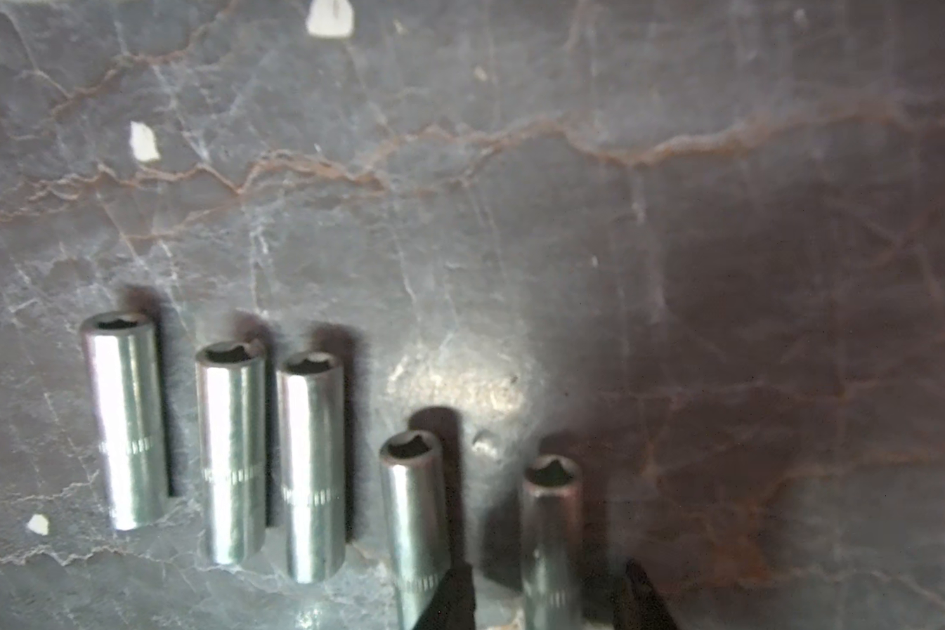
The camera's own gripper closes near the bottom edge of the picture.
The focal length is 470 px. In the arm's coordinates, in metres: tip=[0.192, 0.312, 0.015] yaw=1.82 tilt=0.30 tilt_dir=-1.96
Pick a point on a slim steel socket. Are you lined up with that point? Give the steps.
Slim steel socket: pixel (553, 520)
Spot straight below the gripper: (540, 599)
Gap right in the picture ≈ 0.003 m
Gap up in the picture ≈ 0.021 m
Picture right, in the arm's axes = (cos(yaw), sin(yaw)) = (cos(1.82), sin(1.82)) = (-0.247, 0.969)
Picture up, in the arm's axes = (-sin(yaw), cos(yaw)) = (-0.969, -0.247)
Move = gap right · picture right + gap up · picture up = 0.003 · (-0.247, 0.969) + 0.021 · (-0.969, -0.247) = (-0.021, -0.002) m
Goal = tip + move = (0.192, 0.312) + (-0.021, -0.002) = (0.171, 0.310) m
Distance to move = √((-0.021)² + (-0.002)²) = 0.021 m
Lined up (within 0.02 m)? 0.021 ≥ 0.02, so no
